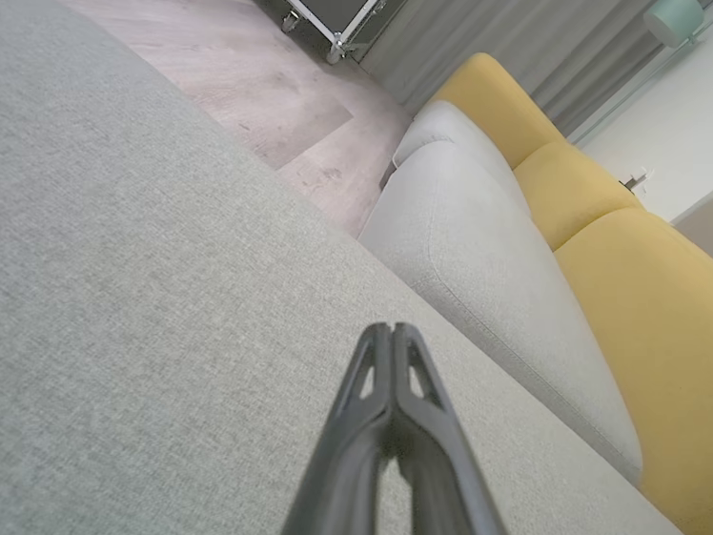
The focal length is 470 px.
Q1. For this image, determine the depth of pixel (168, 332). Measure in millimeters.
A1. 197

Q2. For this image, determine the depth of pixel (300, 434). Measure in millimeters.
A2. 204

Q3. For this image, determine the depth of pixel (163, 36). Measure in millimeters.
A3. 1382

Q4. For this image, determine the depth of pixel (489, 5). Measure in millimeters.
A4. 3188

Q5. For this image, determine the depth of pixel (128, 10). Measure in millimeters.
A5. 1329

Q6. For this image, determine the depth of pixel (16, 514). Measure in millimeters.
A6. 125

